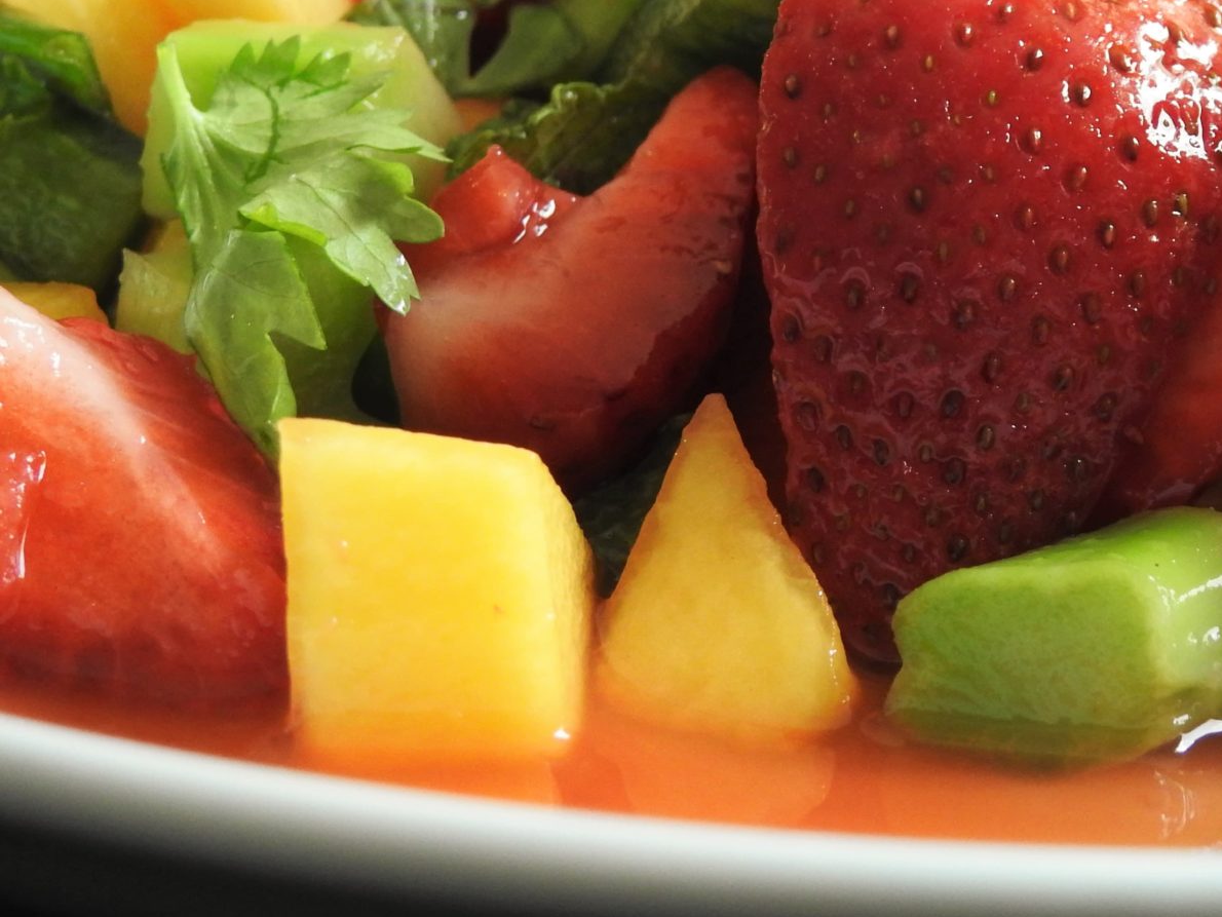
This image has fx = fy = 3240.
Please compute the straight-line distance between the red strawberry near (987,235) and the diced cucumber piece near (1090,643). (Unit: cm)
2 centimeters
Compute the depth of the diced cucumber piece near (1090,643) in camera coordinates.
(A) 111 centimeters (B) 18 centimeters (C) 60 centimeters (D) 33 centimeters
B
